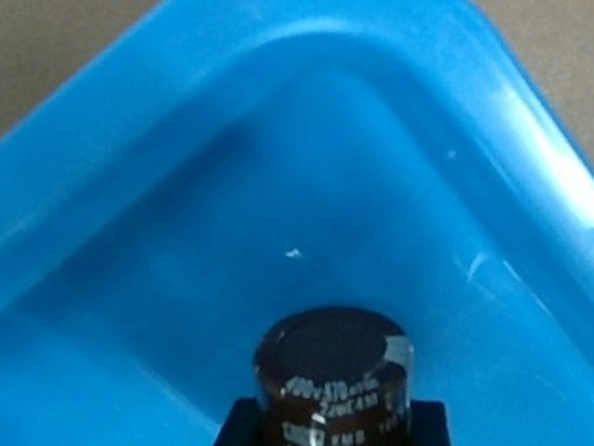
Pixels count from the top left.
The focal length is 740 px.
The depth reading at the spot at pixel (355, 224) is 154 millimetres.
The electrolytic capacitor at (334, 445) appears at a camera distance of 135 millimetres.
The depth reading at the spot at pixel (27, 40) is 147 millimetres.
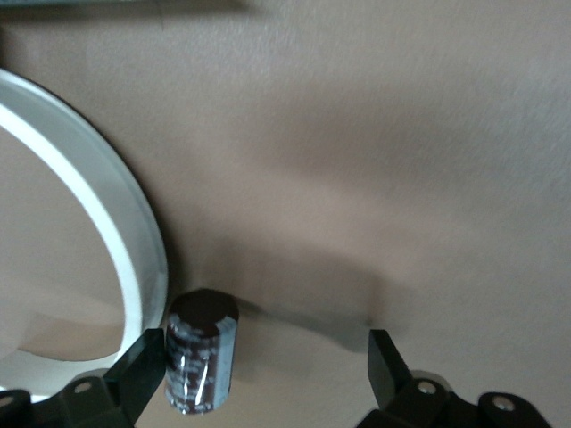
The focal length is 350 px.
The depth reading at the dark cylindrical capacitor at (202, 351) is 136 millimetres.
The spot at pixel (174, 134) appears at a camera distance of 133 millimetres.
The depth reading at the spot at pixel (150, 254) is 141 millimetres.
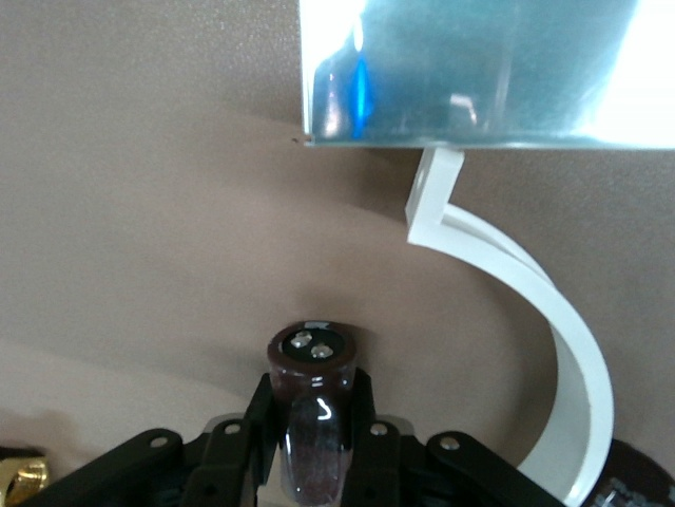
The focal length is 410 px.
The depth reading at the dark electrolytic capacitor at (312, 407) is 129 millimetres.
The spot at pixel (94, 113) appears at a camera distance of 127 millimetres.
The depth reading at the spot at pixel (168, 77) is 121 millimetres.
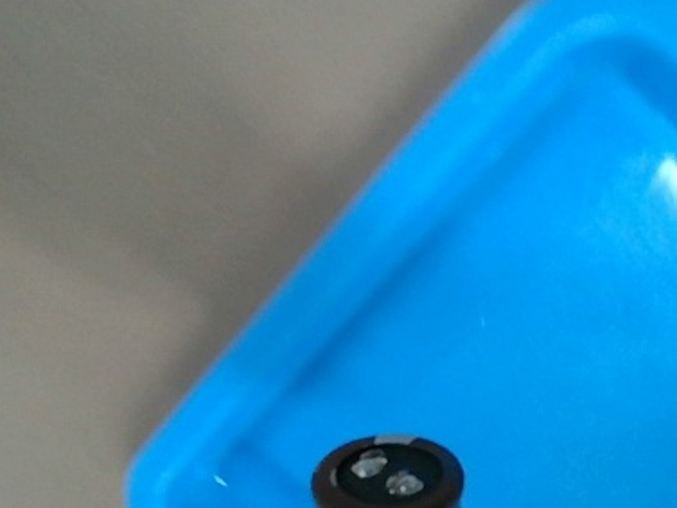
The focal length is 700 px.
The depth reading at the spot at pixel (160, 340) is 278 millimetres.
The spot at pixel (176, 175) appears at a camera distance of 258 millimetres.
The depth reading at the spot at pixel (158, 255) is 268 millimetres.
